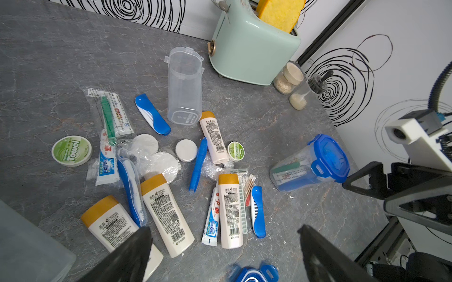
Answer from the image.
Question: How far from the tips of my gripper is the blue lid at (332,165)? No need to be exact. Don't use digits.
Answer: twenty-seven centimetres

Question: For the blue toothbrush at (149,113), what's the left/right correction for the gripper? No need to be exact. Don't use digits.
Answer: left: fifteen centimetres

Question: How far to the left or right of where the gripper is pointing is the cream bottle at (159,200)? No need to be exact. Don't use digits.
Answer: left: ten centimetres

